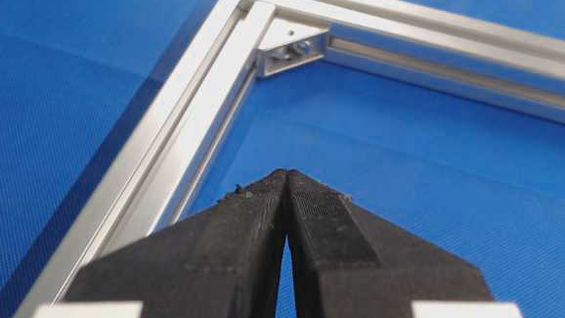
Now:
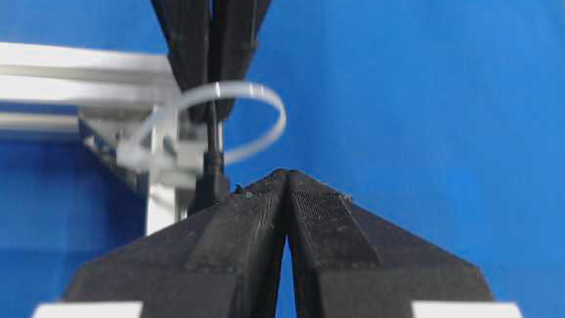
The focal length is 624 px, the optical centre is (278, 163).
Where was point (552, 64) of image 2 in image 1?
out of view
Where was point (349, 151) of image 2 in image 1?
out of view
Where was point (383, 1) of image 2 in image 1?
out of view
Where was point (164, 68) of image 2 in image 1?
out of view
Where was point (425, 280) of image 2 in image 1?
on the gripper
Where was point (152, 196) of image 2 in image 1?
out of view
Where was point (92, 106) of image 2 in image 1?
out of view
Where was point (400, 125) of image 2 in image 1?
out of view
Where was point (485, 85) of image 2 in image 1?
out of view
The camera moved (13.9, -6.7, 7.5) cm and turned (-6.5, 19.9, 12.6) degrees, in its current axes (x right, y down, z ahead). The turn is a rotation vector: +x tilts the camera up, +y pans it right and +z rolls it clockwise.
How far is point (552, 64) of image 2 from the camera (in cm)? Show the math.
Match in image 1: out of view, so can't triangulate
Depth ~ 37.1 cm
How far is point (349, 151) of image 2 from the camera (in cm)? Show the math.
Match in image 1: out of view, so can't triangulate
Depth ~ 30.0 cm
